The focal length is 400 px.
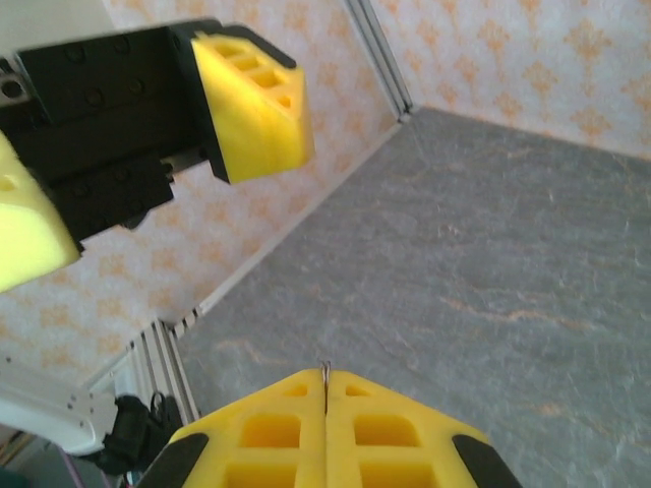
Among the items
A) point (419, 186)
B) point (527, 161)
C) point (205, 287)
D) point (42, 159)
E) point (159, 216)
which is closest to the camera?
point (42, 159)

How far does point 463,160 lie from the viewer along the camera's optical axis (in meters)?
0.691

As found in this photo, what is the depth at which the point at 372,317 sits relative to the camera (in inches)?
22.92

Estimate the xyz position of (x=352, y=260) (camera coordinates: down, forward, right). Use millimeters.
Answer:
(34, 673, 39)

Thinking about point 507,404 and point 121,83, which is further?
point 507,404

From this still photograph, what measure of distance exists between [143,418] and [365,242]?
0.430m

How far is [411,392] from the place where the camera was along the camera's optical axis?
1.593 ft

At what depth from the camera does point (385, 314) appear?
0.575 metres

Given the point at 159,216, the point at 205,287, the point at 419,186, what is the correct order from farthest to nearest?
the point at 205,287, the point at 159,216, the point at 419,186

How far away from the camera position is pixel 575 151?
0.585m

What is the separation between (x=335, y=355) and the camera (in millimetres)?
574

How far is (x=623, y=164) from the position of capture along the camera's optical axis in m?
0.535

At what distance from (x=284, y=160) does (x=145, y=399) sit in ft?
2.396

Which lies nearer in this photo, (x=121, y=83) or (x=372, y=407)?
(x=372, y=407)

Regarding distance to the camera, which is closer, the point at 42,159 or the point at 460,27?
the point at 42,159

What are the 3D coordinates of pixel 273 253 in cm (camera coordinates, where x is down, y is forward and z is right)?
(2.6, 79.3, -11.2)

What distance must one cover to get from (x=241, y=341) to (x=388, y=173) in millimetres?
411

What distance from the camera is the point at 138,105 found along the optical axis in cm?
15.7

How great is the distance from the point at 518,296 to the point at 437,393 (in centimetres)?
15.7

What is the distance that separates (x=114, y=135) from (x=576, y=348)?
0.472 meters

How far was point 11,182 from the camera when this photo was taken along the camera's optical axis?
0.272 ft

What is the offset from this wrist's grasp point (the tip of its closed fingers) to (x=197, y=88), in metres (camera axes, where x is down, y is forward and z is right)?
(-0.095, 0.062, -0.052)

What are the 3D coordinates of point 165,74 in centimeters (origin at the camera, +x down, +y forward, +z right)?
(-6.7, 15.9, -6.6)

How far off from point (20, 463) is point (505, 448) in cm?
89.8

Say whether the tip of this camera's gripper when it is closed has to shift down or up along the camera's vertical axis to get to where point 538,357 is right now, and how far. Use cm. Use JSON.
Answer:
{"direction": "down", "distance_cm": 9.5}

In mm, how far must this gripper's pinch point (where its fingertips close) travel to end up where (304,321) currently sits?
557

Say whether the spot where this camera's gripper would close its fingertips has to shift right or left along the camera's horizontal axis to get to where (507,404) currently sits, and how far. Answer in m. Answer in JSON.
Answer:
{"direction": "right", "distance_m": 0.192}
